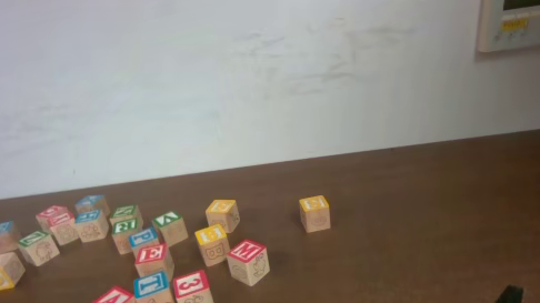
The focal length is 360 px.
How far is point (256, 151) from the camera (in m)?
0.621
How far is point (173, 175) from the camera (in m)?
0.636
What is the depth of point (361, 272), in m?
0.363
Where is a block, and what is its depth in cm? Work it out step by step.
Location: (191, 289)
Edge pixels: (177, 301), (209, 291)
Span in pixels = √((209 - 177)² + (301 - 291)²) = 34 px
Actual span ≈ 2.9 cm
Depth = focal length · actual span / span in pixels = 360 · 2.9 / 34 = 30.7 cm
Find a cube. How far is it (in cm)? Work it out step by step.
Location: (155, 299)
Edge pixels: (136, 302), (169, 291)
Span in pixels = √((169 - 136)² + (302 - 291)²) = 35 px
Actual span ≈ 3.0 cm
Depth = focal length · actual span / span in pixels = 360 · 3.0 / 35 = 30.9 cm
